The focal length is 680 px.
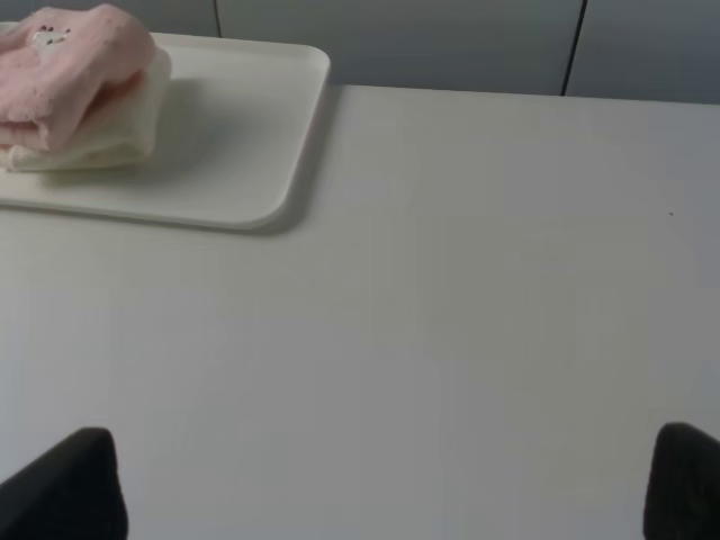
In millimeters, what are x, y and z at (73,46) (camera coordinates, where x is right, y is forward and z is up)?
(-213, 509, 167)

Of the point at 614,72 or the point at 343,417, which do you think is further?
the point at 614,72

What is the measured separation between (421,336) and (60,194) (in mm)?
300

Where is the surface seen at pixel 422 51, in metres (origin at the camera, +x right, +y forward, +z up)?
(0.060, 0.706, 0.228)

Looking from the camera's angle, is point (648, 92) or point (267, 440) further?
point (648, 92)

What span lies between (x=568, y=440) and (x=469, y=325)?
96mm

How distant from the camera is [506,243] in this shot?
0.508 m

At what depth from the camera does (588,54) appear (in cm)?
67.4

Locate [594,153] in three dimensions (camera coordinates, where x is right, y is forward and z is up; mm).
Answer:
(193, 577, 100)

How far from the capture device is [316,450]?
0.399 m

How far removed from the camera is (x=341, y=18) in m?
0.690

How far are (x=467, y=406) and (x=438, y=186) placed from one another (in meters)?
0.196

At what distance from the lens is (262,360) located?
438mm

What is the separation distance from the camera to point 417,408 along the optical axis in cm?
41.9

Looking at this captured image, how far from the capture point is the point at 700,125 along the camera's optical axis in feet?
1.985

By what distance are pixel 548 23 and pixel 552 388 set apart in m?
0.396

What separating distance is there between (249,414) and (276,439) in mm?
24

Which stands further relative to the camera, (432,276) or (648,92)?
(648,92)

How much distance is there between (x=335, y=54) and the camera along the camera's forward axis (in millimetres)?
719

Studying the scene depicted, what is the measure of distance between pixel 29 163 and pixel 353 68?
343 millimetres

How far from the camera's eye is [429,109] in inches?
24.01
